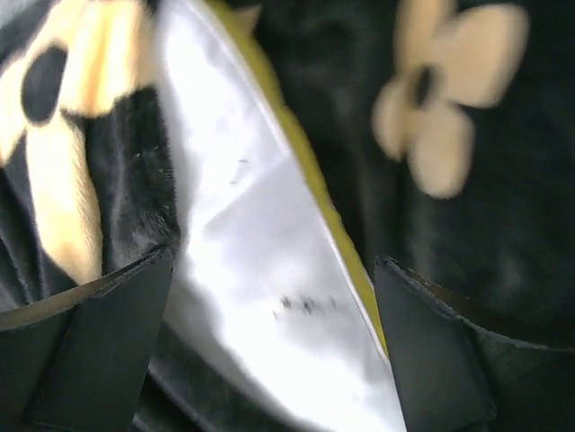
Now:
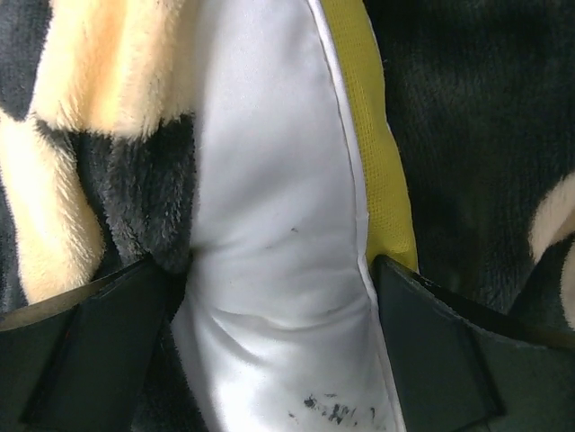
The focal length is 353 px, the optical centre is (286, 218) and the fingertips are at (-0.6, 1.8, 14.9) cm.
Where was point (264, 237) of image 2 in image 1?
[227, 177]
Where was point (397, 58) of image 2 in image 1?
[280, 61]
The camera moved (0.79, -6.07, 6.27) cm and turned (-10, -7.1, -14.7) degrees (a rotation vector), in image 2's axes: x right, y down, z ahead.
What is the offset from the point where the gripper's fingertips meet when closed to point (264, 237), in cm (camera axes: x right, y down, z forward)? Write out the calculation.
In image 1: (227, 177)
Lens distortion: small
Corrected for the turn = (227, 177) rotated by (10, 7.1, 14.7) degrees = (290, 105)
Parallax in y = 105 - 237 = -132 px
Pixels from centre = 105 - 218 = -113 px
Depth = (focal length * move down - pixels from centre * move ahead) / parallax = (353 * (-6.07) - (-113) * 6.27) / (-132) = (-2142.71 - (-708.51)) / (-132) = -1434.2 / (-132) = 10.9 cm
Right of the camera = (x - centre x) * depth / focal length = (264 - 286) * 10.9 / 353 = -0.7 cm
Down from the camera = (y - centre y) * depth / focal length = (237 - 218) * 10.9 / 353 = 0.6 cm
From the fingertips = (right, down, depth) - fingertips = (-0.7, 0.6, 10.9) - (-0.6, 1.8, 14.9) = (-0.1, -1.2, -4.0) cm
Between the fingers? no
